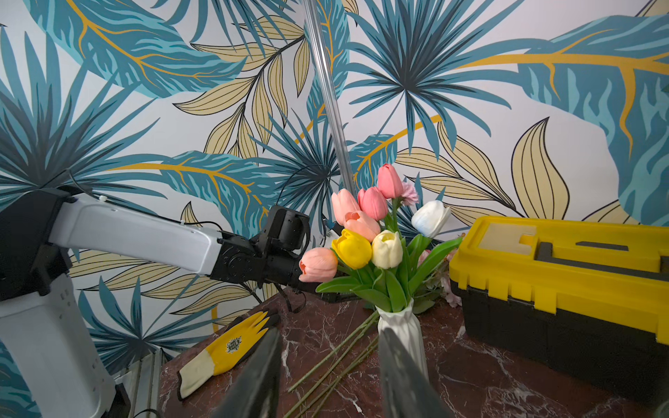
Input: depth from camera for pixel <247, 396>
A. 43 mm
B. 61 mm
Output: B. 61 mm
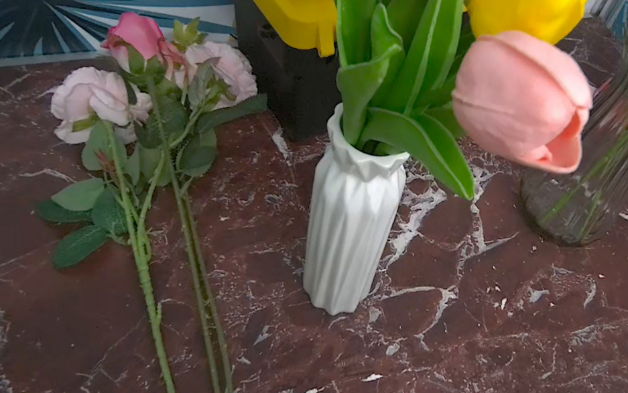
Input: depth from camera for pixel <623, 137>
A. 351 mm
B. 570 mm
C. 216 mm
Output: A. 351 mm
